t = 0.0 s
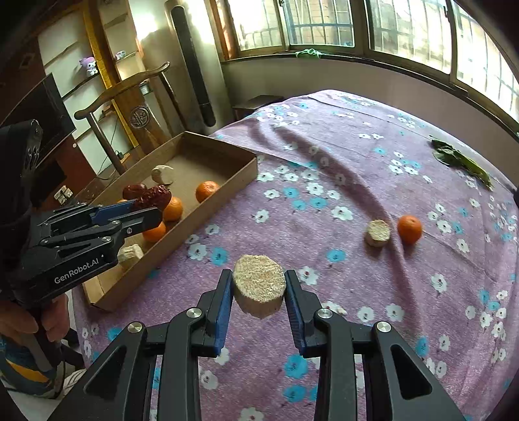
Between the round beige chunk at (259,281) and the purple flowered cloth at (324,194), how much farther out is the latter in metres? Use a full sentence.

Relative to the round beige chunk at (259,281), the purple flowered cloth at (324,194) is further back by 0.151 metres.

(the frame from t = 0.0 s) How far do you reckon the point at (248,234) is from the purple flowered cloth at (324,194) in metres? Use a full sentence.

In the real scene, the point at (248,234) and the purple flowered cloth at (324,194) are separated by 0.117 metres, point to point.

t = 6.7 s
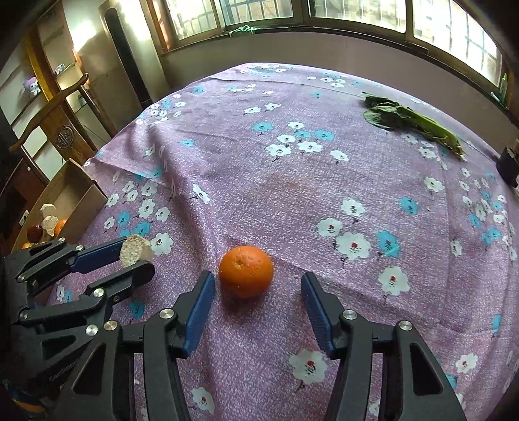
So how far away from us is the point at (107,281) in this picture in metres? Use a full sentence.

The point at (107,281) is at a depth of 0.096 metres.

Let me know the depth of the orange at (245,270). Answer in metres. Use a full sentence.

From the viewpoint of this photo, the orange at (245,270) is 0.113 metres away.

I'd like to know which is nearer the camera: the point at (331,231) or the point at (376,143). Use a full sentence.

Of the point at (376,143) and the point at (331,231), the one nearer the lens is the point at (331,231).

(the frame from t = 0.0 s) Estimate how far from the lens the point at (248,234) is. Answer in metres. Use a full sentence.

The scene depth at the point at (248,234) is 0.238 metres.

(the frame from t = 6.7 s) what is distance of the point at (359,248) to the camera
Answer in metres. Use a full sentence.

Measured from the camera, the point at (359,248) is 0.134 metres away.

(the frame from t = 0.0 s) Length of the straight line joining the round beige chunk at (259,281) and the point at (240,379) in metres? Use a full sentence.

The point at (240,379) lies at a distance from the round beige chunk at (259,281) of about 0.110 metres.

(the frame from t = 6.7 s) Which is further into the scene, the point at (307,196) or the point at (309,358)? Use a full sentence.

Between the point at (307,196) and the point at (309,358), the object deeper in the scene is the point at (307,196).

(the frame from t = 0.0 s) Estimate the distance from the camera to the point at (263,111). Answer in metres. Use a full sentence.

Seen from the camera, the point at (263,111) lies at a depth of 0.439 metres.

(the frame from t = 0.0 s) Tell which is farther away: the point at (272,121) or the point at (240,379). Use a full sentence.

Of the point at (272,121) and the point at (240,379), the more remote from the camera is the point at (272,121).

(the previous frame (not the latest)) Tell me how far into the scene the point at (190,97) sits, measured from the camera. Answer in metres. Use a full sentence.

As far as I can tell, the point at (190,97) is 1.592 metres from the camera.

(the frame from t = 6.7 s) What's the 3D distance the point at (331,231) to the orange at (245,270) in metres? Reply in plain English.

Straight-line distance, the point at (331,231) to the orange at (245,270): 0.075 metres.

